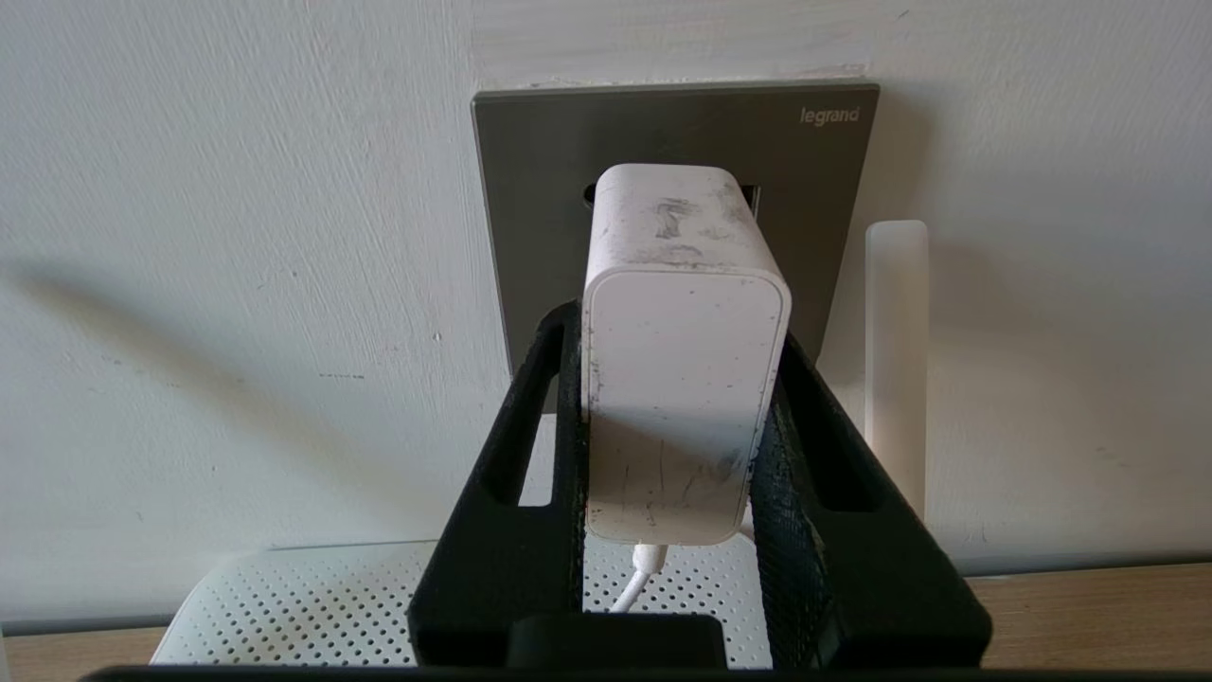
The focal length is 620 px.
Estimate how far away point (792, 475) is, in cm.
8.5
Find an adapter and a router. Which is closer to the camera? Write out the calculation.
Adapter: at (684, 379), depth: about 9.6 cm
Router: at (311, 605), depth: about 21.4 cm
Comparison: 9.6 < 21.4
Closer: adapter
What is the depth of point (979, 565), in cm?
26.3
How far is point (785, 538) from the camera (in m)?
0.086
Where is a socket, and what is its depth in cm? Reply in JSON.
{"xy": [529, 190], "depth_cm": 14.4}
